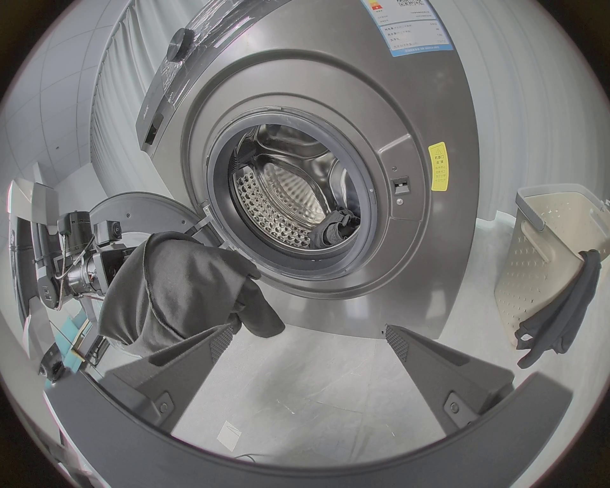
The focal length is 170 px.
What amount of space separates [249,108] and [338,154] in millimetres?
138

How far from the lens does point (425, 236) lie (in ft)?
0.66

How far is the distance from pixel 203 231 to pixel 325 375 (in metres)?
0.54

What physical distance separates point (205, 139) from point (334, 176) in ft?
1.18

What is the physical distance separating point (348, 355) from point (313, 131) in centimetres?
57.9

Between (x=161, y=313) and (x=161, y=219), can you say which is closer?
(x=161, y=313)

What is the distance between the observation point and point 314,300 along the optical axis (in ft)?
1.36

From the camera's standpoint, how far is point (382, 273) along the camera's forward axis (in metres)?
0.28

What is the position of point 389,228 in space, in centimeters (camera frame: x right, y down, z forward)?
(12.0, -2.0, 22.1)

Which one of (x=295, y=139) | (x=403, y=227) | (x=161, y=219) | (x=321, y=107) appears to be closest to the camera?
(x=321, y=107)

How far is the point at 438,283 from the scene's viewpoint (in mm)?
239

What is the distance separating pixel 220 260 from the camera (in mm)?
169

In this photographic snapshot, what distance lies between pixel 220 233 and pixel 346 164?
339mm

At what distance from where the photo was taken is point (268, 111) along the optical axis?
0.17 m

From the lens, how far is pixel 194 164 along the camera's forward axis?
277 mm

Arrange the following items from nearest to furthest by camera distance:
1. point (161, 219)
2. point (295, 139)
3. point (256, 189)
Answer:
1. point (161, 219)
2. point (295, 139)
3. point (256, 189)

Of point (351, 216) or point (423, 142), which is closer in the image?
point (423, 142)

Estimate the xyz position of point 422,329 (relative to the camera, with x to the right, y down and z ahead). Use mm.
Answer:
(300, 224, 343)

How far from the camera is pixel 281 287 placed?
1.418ft

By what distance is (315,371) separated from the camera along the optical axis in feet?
1.47

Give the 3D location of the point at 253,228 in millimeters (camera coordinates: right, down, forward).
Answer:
(-137, -37, 418)

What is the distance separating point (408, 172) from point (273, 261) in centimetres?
32.5

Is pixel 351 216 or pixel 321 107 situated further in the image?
pixel 351 216
